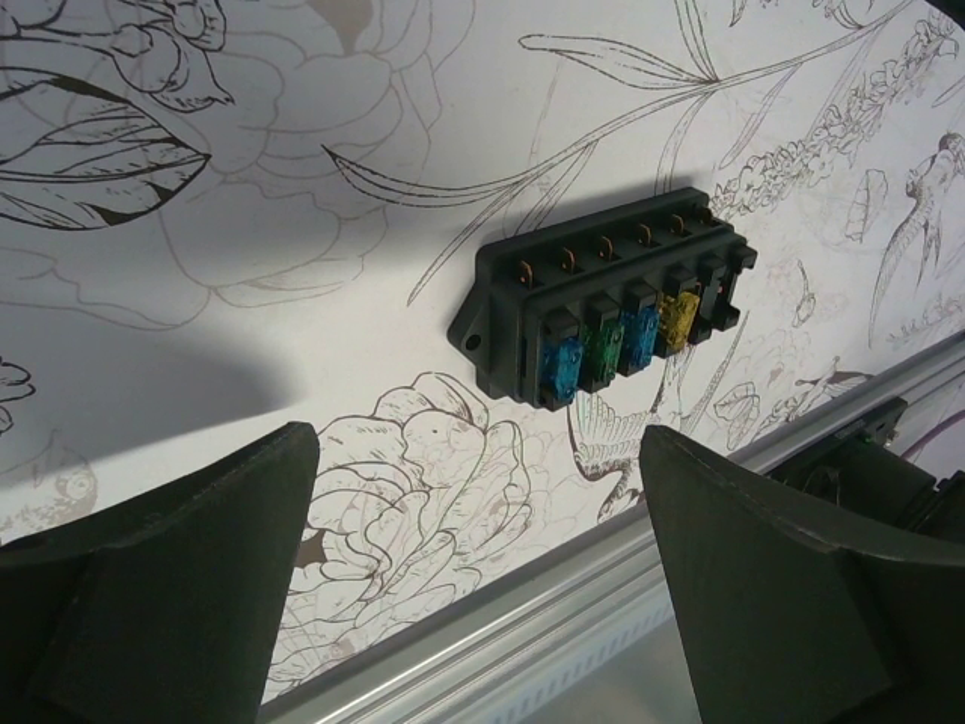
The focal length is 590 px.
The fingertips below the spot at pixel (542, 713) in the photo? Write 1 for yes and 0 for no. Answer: 0
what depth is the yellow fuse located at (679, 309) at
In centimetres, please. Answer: around 18.3cm
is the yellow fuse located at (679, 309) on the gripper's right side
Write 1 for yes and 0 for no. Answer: 1
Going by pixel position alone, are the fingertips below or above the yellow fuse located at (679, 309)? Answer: below
